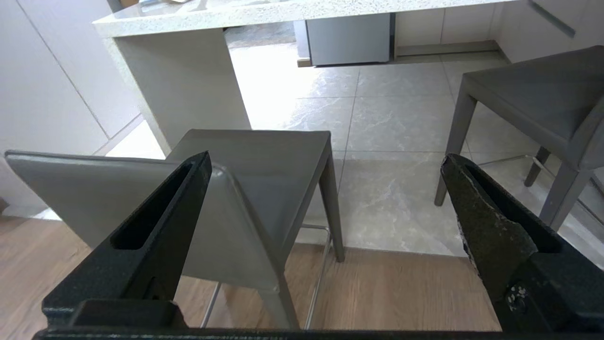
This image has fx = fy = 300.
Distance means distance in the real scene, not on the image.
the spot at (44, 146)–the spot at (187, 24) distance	1406mm
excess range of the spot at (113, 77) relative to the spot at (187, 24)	1247mm
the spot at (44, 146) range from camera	1580mm
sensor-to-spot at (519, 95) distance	737mm
